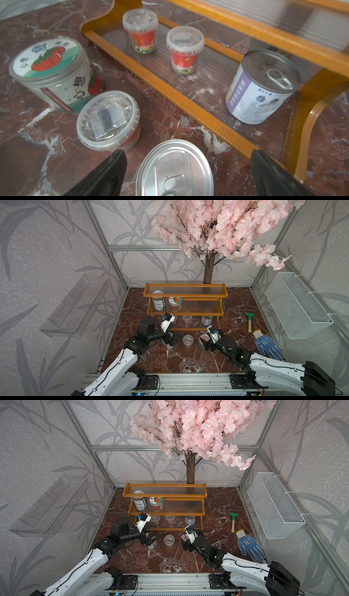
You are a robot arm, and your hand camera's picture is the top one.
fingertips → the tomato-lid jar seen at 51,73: 200 mm
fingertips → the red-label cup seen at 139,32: 230 mm
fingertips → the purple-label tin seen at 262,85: 119 mm
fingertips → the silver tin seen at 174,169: 61 mm
